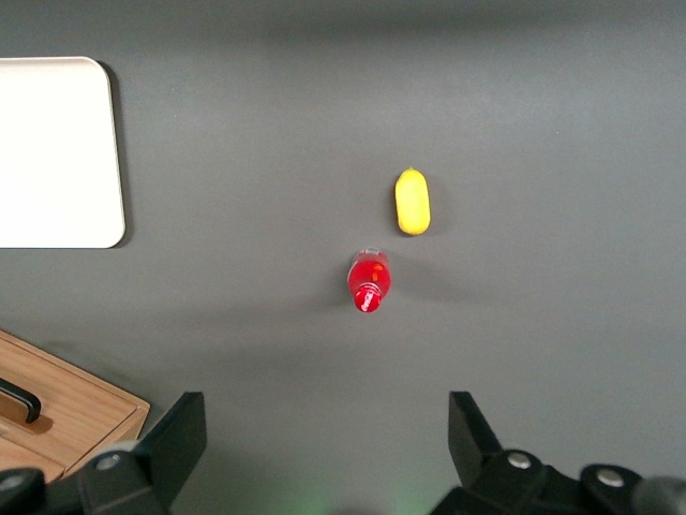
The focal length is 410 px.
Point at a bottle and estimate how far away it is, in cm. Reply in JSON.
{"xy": [370, 273], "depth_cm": 48.4}
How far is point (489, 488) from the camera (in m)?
0.084
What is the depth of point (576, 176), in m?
0.571
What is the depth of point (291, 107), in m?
0.570
